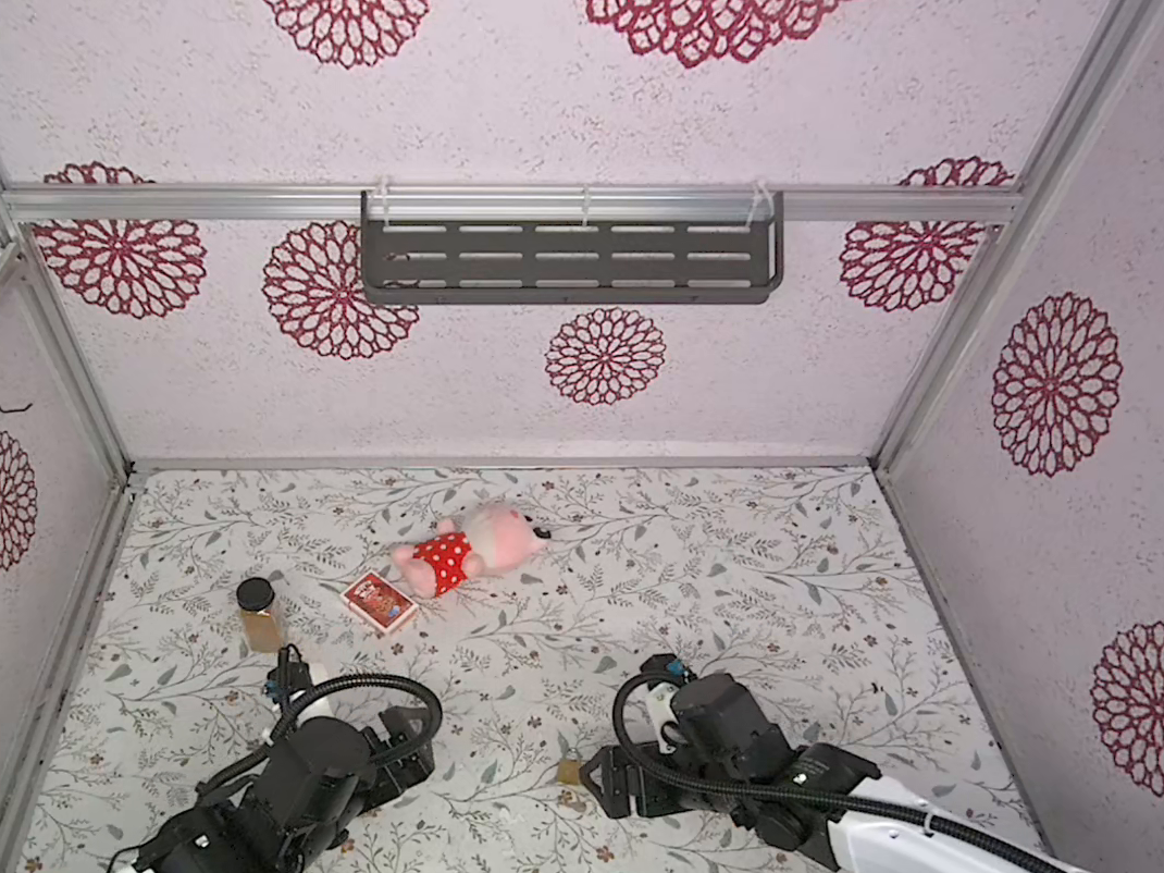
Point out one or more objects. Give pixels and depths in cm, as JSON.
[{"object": "brown spice jar black lid", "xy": [263, 627], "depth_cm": 98.0}, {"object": "red playing card box", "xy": [378, 600], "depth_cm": 105.5}]
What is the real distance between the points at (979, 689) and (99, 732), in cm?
110.0
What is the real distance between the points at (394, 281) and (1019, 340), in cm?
78.1
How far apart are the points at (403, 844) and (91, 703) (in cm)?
41.9
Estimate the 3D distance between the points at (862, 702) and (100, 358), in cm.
109.8
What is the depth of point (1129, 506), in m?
0.83
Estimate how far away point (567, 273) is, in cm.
95.0
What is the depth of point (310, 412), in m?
1.21
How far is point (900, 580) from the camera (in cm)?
110.4
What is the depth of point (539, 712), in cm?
97.2
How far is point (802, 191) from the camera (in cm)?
94.6
